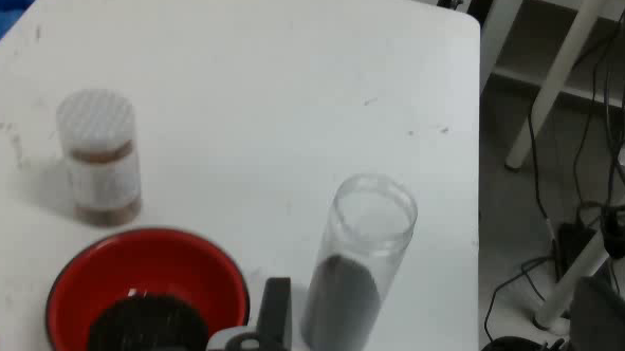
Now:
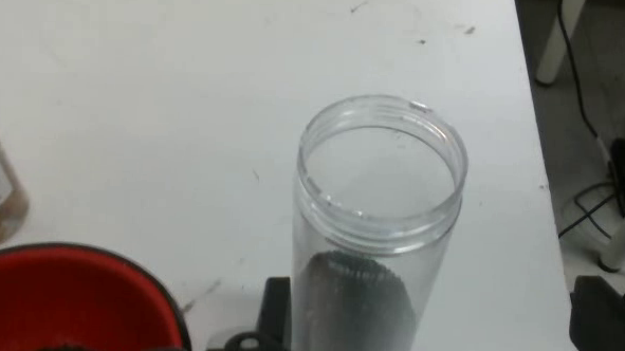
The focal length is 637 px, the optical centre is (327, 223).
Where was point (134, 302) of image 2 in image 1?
[215, 271]
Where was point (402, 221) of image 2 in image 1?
[380, 238]
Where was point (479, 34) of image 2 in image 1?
[450, 134]
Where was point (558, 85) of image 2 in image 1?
[522, 172]
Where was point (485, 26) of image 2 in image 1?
[455, 129]
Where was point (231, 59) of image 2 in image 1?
[279, 126]
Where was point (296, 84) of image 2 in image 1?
[321, 149]
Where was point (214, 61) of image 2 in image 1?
[268, 126]
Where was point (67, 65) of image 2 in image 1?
[169, 113]
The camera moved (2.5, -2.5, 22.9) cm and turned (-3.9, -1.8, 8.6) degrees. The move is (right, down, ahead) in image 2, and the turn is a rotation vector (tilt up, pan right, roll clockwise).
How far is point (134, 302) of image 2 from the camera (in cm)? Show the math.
In image 1: (215, 271)
Lens distortion: small
With the camera's turn undone = (215, 271) rotated by (3.9, 1.8, -8.6) degrees = (241, 242)
Parallax in x = 241 − 134 = 107 px
Pixels from centre = 241 − 327 = -86 px
Depth = (focal length × move right − pixels from centre × move ahead) / parallax = (637 × 2.5 − (-86) × 22.9) / 107 = (1592.5 − (-1969.4)) / 107 = 3561.9 / 107 = 33.3 cm
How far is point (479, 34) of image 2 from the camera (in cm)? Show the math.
In image 1: (450, 134)
Lens distortion: small
With the camera's turn undone = (450, 134) rotated by (3.9, 1.8, -8.6) degrees = (454, 69)
Parallax in y = 69 − 34 = 35 px
Pixels from centre = 69 − 223 = -154 px
Depth = (focal length × move down − pixels from centre × move ahead) / parallax = (637 × (-2.5) − (-154) × 22.9) / 35 = (-1592.5 − (-3526.6)) / 35 = 1934.1 / 35 = 55.3 cm
